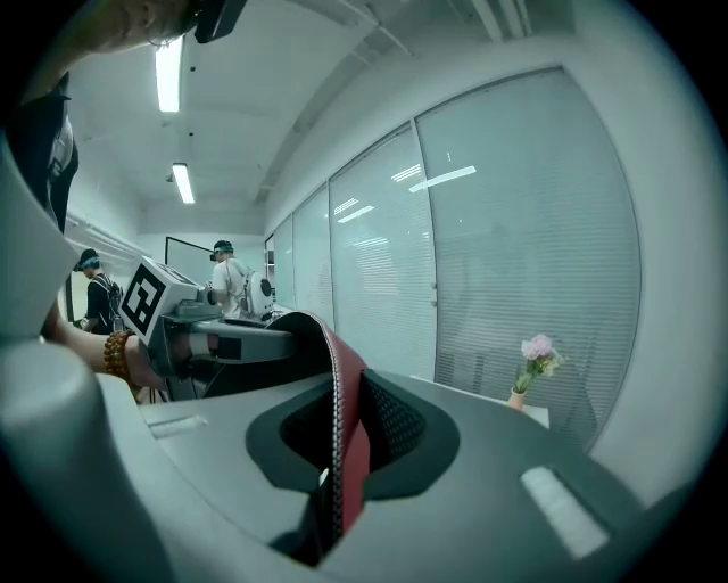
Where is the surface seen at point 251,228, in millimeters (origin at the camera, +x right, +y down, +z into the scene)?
(-2616, -1363, 3464)

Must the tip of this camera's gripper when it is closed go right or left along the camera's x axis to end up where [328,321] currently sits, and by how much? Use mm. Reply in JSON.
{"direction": "left", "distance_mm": 390}

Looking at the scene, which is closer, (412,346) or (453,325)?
(453,325)

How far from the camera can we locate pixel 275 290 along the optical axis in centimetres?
315.0

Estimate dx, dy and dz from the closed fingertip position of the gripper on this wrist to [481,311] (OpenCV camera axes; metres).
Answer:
(0.626, 0.077, 0.689)

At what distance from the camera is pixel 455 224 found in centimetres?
85.9

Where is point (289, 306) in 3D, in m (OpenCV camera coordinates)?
(-1.224, 0.329, 2.662)

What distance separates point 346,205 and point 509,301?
4.796 feet

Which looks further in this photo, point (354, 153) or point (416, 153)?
point (354, 153)

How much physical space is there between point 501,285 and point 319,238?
1.751m

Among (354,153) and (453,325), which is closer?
(453,325)

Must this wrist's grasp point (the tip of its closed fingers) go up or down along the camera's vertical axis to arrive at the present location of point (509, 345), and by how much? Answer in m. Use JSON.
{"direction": "down", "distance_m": 0.246}

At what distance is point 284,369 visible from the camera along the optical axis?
0.157m

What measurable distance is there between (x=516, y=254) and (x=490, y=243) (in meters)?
0.142

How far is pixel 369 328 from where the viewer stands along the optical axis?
1393 millimetres

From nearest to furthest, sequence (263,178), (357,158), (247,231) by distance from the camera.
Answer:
(357,158)
(263,178)
(247,231)

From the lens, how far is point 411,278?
1090 mm

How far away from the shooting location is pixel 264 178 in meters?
2.686

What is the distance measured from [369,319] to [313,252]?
1.119 meters

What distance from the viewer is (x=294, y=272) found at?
2426mm

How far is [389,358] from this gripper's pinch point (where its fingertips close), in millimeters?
1261

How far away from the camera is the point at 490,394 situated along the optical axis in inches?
29.08

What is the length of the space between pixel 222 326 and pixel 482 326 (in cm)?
102.2

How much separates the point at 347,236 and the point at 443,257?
0.895m

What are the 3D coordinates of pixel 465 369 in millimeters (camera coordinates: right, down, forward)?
(588, 480, 852)

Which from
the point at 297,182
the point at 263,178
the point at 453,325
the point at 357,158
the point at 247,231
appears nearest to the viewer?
the point at 453,325

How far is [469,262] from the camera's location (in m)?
0.828
